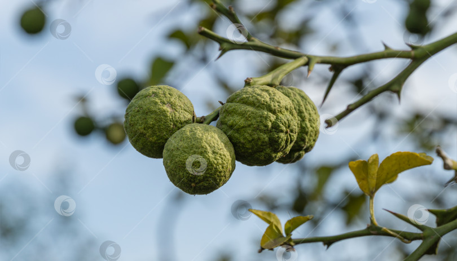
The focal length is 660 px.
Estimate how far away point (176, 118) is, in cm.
34.1
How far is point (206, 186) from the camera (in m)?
0.33
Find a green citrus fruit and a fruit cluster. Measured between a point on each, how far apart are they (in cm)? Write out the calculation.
Green citrus fruit: at (259, 124), depth ≈ 33.8 cm
Fruit cluster: at (224, 142), depth ≈ 33.1 cm
Offset across the image ≈ 2.0 cm
Depth offset = 33.8 - 33.1 = 0.7 cm
Total distance = √(offset across the image² + depth offset²) = √(2.0² + 0.7²) = 2.1 cm
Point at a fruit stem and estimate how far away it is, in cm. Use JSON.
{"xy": [277, 73], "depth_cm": 36.6}
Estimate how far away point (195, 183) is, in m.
0.33
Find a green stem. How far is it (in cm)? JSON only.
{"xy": [357, 234], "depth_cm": 35.8}
